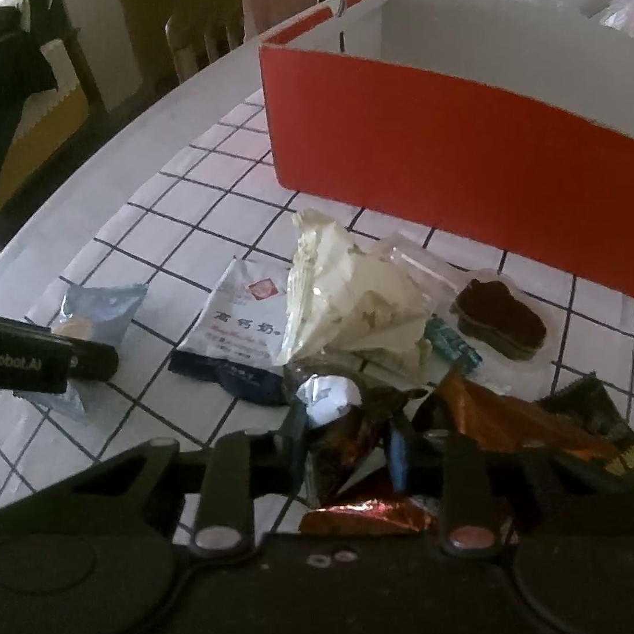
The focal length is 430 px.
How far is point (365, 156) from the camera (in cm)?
23.3
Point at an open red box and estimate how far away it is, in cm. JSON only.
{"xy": [472, 150], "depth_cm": 19.8}
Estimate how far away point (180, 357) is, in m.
0.201
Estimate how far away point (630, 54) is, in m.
0.260
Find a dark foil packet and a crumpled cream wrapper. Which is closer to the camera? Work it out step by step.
Dark foil packet: at (332, 400), depth ≈ 12.6 cm
Crumpled cream wrapper: at (350, 290), depth ≈ 16.4 cm
Comparison: 12.6 < 16.4
Closer to the camera: dark foil packet
